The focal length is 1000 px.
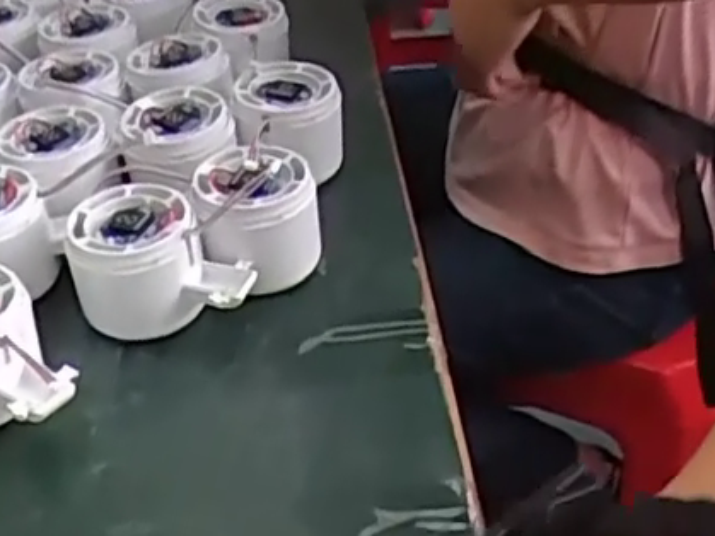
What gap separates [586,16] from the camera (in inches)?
28.18

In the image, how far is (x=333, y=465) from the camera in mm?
395

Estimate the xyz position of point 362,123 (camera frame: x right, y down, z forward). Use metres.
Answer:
(0.003, -0.081, 0.566)

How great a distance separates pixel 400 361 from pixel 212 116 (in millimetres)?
167

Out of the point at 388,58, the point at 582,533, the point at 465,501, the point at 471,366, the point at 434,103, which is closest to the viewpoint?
the point at 582,533

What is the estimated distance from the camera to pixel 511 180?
0.805 metres

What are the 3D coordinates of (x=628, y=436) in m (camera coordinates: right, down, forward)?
(0.251, 0.155, 0.927)

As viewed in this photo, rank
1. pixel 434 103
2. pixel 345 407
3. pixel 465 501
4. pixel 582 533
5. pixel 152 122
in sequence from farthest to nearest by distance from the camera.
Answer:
pixel 434 103 → pixel 152 122 → pixel 345 407 → pixel 465 501 → pixel 582 533

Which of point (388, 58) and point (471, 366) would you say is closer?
point (471, 366)

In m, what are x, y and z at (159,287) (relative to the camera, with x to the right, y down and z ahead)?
(-0.087, 0.009, 0.442)

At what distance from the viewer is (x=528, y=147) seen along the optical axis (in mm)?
805

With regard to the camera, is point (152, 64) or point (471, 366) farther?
point (471, 366)

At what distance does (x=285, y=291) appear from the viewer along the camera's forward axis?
48.1cm

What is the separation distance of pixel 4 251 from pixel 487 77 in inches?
16.50

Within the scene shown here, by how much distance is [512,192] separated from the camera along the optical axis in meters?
0.808

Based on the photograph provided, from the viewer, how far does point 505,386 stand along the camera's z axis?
877mm

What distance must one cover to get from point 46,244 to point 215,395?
11.8 centimetres

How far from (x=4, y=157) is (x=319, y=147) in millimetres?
161

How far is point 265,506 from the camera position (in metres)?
0.381

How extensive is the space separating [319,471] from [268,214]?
123 mm

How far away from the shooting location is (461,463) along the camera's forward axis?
392 millimetres

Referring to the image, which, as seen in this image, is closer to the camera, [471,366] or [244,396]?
[244,396]

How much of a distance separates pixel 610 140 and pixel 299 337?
1.296 ft
